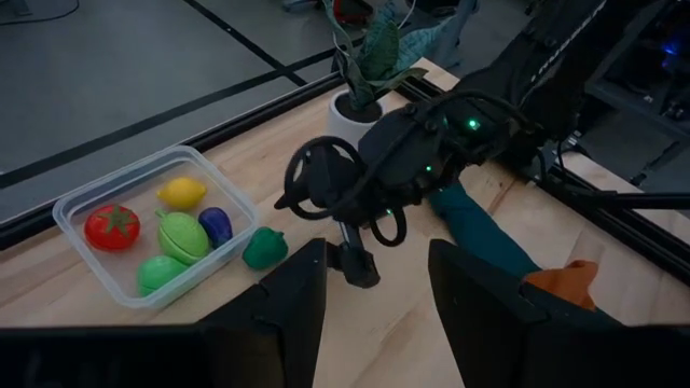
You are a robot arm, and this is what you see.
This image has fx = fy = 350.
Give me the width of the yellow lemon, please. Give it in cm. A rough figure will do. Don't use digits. five centimetres
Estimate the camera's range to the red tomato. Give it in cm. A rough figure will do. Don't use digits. thirty-nine centimetres
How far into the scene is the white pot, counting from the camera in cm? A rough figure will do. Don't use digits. fifty-six centimetres
